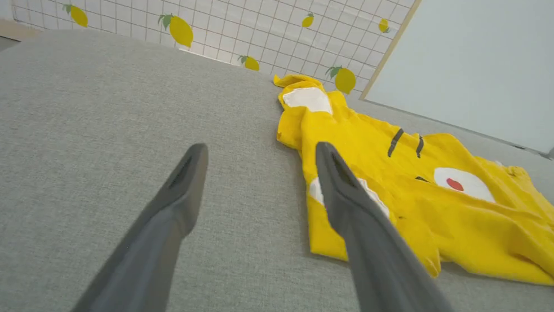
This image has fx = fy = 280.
In this picture, how far from the camera is point (427, 303), in cm? Digits only. 5.9
Which is the far one, point (211, 234) or point (355, 5)? point (355, 5)
point (271, 188) vs point (189, 11), which is further away point (189, 11)
In this photo, does point (270, 49) lie less than 41 centimeters from the point the shot was taken from? True or false? false
Is distance camera to point (67, 222) smaller than 40 centimeters? True or false? true
Find the real distance, not the image one, between point (211, 234) and point (355, 5). (Unit: cm) Digits only. 85.6
